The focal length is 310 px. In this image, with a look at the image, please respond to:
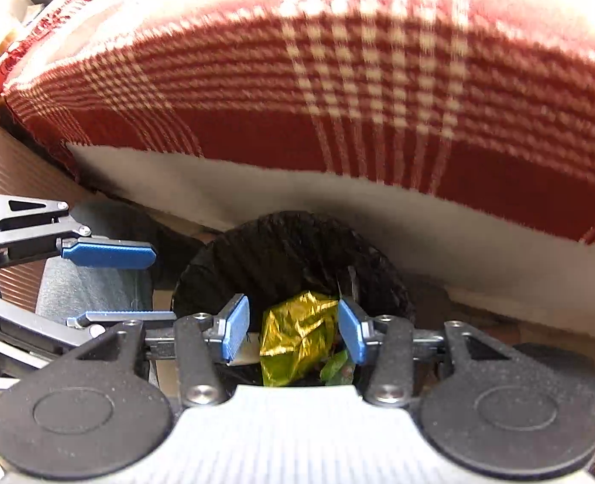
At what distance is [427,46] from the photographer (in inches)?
4.12

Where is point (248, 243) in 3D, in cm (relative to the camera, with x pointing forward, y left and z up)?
(40.2, 6.2, -0.3)

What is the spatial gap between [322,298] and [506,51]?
1.283 feet

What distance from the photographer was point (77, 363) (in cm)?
5.9

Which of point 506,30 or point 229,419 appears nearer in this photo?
point 229,419

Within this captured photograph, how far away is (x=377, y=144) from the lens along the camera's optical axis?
18.2 centimetres

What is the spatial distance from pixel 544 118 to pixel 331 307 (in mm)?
360

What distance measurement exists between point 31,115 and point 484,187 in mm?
536

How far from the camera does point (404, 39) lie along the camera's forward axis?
0.352 ft

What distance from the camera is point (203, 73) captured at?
0.17 metres

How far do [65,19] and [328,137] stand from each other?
452 millimetres

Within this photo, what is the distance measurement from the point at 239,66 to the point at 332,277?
32.0 centimetres

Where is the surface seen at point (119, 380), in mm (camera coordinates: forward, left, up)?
(57, 38, -30)

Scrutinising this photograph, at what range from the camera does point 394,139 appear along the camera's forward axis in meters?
0.17

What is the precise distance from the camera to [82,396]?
48mm

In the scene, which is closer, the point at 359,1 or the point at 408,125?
the point at 359,1

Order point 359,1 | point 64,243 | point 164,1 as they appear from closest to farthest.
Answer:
point 359,1 → point 64,243 → point 164,1

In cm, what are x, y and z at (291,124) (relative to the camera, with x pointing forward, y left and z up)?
(19.5, 0.4, 7.5)

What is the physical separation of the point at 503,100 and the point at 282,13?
108 millimetres

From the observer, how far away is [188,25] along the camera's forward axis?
0.14 meters

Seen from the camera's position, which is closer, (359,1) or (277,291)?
(359,1)

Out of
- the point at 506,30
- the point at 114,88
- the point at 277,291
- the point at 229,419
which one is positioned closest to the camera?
the point at 229,419

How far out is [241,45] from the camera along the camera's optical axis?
0.469 ft
